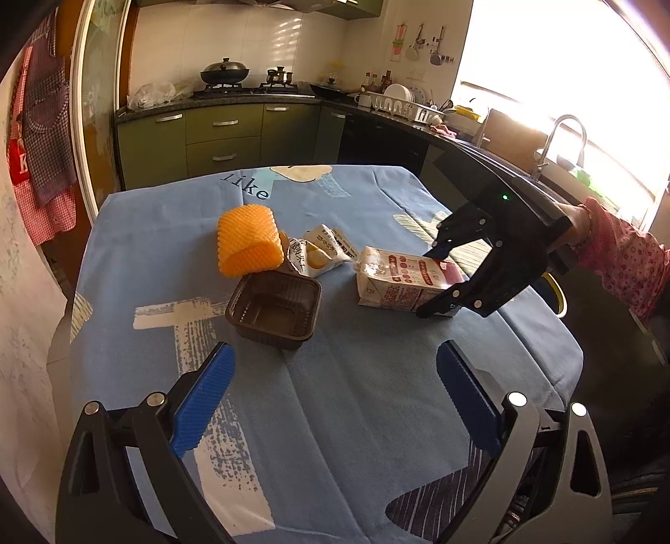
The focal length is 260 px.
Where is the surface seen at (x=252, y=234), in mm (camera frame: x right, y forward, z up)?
(-68, 210, 35)

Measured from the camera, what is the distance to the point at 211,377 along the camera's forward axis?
0.086 m

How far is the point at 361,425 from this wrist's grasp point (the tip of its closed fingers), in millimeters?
83

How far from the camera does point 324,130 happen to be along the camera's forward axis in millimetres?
1474

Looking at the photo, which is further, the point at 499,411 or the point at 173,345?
the point at 173,345

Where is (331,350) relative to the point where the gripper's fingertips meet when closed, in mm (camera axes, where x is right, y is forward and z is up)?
(-1, 78, -27)

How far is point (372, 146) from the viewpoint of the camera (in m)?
1.212

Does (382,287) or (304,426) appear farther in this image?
(382,287)

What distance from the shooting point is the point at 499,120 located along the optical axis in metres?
1.023

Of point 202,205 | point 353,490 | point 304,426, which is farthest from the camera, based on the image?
point 202,205

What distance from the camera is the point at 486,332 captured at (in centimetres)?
25.1

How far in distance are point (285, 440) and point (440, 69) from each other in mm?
1910

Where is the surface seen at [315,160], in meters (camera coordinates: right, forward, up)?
(-0.116, 1.649, 0.796)

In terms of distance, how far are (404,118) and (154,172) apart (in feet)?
4.769

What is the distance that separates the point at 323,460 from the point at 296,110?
1.692 m

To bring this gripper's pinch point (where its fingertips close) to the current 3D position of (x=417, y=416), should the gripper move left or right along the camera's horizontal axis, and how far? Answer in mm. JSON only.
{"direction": "right", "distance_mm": 67}

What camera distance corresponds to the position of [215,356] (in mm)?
93

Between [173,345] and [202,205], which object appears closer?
[173,345]

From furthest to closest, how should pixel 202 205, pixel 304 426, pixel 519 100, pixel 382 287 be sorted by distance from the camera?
pixel 519 100 → pixel 202 205 → pixel 382 287 → pixel 304 426

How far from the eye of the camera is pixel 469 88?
112.0cm

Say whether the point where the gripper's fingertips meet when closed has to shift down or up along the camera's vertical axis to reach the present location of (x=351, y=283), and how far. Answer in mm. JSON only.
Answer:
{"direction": "up", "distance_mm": 27}

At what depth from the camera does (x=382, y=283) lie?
22.6 centimetres

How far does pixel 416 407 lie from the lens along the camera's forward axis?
0.179m

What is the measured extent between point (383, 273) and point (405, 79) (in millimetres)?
1865

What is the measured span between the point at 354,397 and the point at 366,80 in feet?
6.854

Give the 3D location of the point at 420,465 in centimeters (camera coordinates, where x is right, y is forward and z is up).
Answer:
(6.4, 14.2, -13.8)

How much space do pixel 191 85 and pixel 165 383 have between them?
1892 mm
